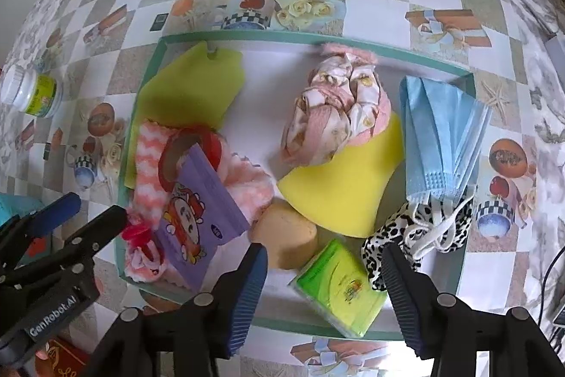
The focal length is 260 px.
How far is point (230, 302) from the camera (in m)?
0.076
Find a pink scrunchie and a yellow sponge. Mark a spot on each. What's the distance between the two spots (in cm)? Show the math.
Pink scrunchie: pixel (339, 104), depth ~ 16.3 cm
Yellow sponge: pixel (342, 186), depth ~ 18.2 cm
Gap across the image ~ 5.3 cm
Depth gap = 18.2 - 16.3 = 1.9 cm
Distance = sqrt(gap across the image**2 + depth gap**2) = sqrt(5.3**2 + 1.9**2) = 5.6 cm
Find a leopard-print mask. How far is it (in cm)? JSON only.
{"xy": [420, 228], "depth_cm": 15.7}
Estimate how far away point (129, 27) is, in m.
0.226
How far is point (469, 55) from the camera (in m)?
0.223
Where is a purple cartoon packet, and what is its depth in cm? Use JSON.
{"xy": [197, 215], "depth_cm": 14.4}
